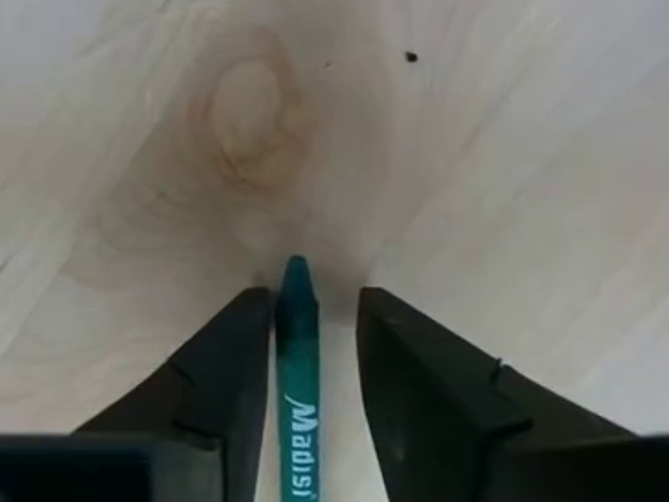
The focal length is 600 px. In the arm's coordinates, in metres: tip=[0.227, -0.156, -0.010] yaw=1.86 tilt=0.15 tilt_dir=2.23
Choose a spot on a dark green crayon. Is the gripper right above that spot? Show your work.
Dark green crayon: at (300, 383)
Going straight down, the gripper lands at: (308, 327)
Gap right in the image ≈ -0.002 m
Gap up in the image ≈ -0.011 m
Image right, in the arm's axes = (cos(yaw), sin(yaw)) = (cos(1.86), sin(1.86)) = (-0.285, 0.958)
Image up, in the arm's axes = (-sin(yaw), cos(yaw)) = (-0.958, -0.285)
Move = gap right × image right + gap up × image up = -0.002 × (-0.285, 0.958) + (-0.011) × (-0.958, -0.285) = (0.011, 0.001) m
Goal = tip + move = (0.227, -0.156) + (0.011, 0.001) = (0.238, -0.155) m
Length of the move = √(0.011² + 0.001²) = 0.011 m
Lined up (within 0.02 m)? 0.011 < 0.02, so yes
